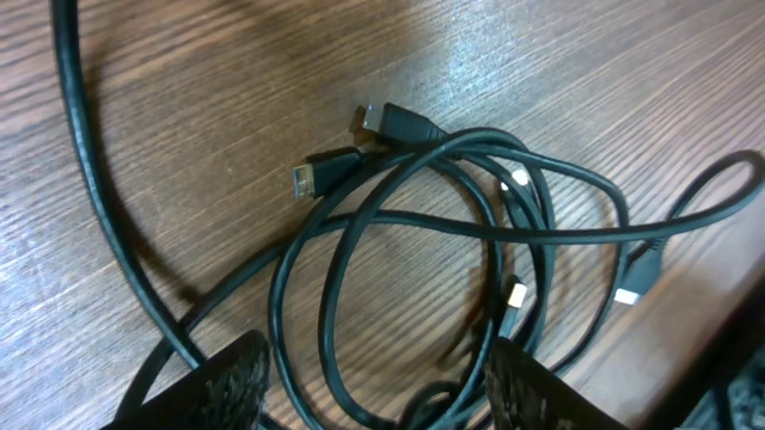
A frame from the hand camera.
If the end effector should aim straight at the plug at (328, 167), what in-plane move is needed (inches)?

0.8 in left and 1.0 in up in the gripper's own frame.

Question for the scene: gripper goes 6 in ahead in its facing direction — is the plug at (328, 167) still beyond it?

No.

